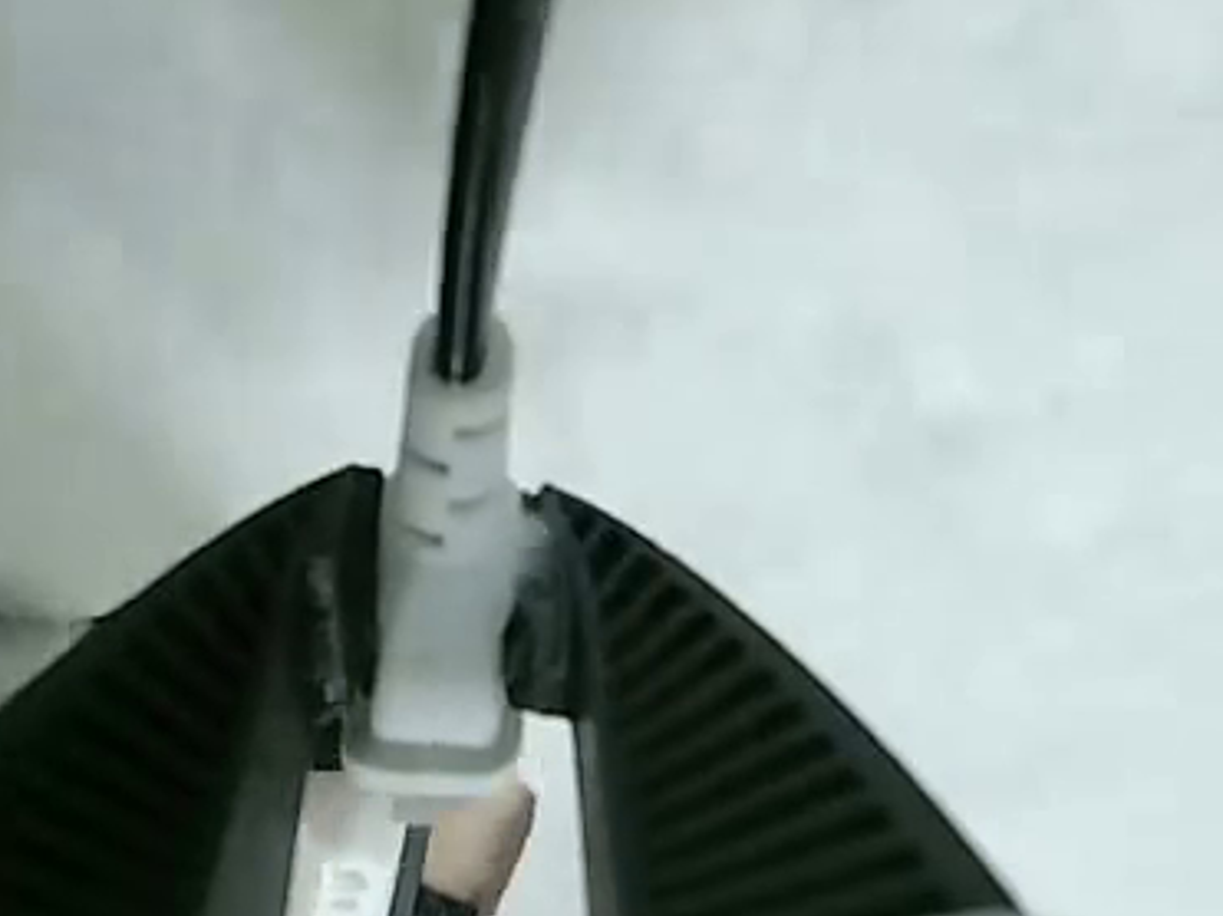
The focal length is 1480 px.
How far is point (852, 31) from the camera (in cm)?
12.1
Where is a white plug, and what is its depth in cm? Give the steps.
Pixel: (436, 746)
Opposite edges: (379, 559), (520, 579)
Apparent span = √((520 − 379)² + (579 − 559)²) = 142 px
Physical span ≈ 1.2 cm
Distance from the camera = focal length × physical span ÷ apparent span = 1480 × 1.2 ÷ 142 = 12.5 cm
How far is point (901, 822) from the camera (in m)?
0.091
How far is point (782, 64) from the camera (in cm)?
12.5
